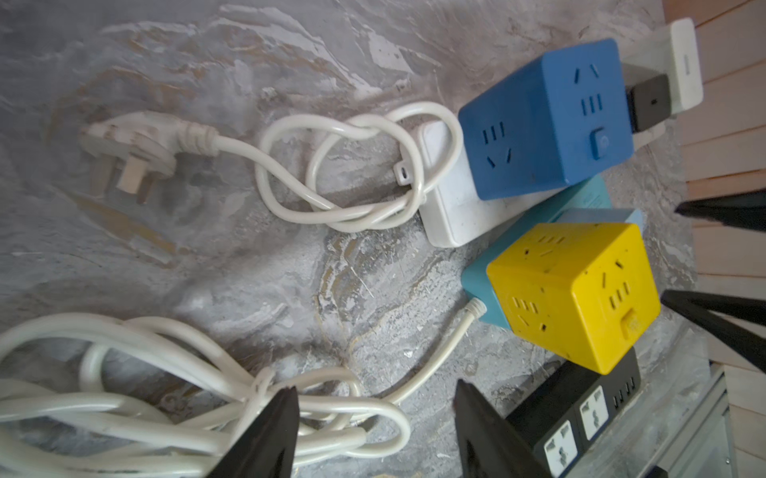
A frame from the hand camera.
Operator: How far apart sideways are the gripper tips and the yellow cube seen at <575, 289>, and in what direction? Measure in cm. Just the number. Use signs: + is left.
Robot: -9.8
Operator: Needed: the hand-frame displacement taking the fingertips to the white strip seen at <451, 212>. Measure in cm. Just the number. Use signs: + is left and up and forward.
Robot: [-4.9, 2.6, 10.3]
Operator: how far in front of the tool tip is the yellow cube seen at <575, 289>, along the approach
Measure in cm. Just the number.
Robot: 4.6
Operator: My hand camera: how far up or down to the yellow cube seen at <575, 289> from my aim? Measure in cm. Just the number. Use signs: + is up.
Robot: 1.0
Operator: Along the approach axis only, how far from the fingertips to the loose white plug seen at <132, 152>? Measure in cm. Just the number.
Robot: 5.7
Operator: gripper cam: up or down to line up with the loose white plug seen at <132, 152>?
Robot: up
